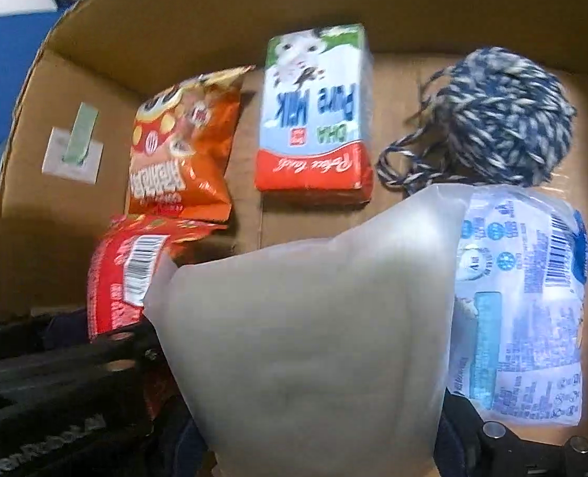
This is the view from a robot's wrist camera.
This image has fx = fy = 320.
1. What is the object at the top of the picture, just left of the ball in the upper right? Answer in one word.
Carton
2. How big is the depth gap between the spot at <142, 35> and the spot at <225, 406>? (in m)
0.054
3. How far is the milk carton at pixel <314, 124> beyond the spot at pixel <320, 343> as seen from the camera? (in m)
0.044
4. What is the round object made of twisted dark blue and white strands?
It is a ball of yarn or string.
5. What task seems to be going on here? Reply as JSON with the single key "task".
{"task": "using a gripper to pick up or place a pale packet in a cardboard box of assorted items"}
6. Please report how much more distance separates the camera from the spot at <70, 298> than from the spot at <520, 112>. (in m)
0.093
7. Can you estimate how far the milk carton at pixel <314, 124> is from the spot at pixel <320, 343>? (in m)
0.086
